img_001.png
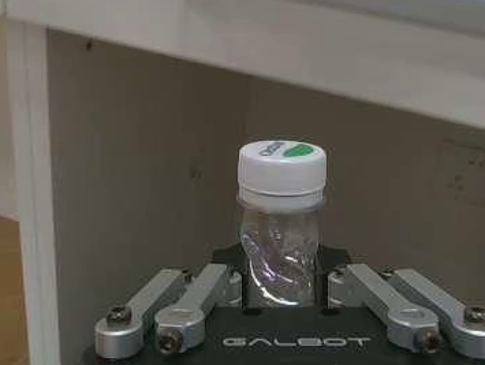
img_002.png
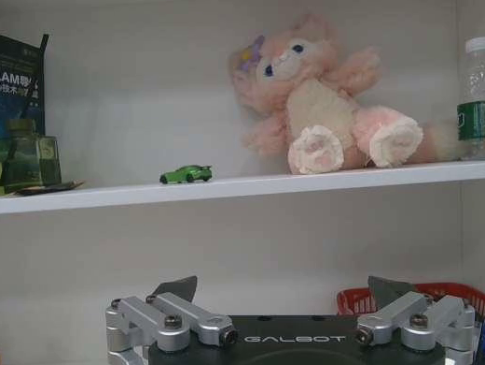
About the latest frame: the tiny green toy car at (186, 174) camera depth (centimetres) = 51.9
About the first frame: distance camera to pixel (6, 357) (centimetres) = 87.0
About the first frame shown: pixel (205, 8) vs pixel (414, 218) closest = pixel (205, 8)
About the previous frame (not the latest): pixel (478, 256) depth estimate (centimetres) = 79.2
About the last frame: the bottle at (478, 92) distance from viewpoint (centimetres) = 52.1
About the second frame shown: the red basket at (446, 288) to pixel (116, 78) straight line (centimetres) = 72.9
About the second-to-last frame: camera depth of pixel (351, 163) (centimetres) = 81.4
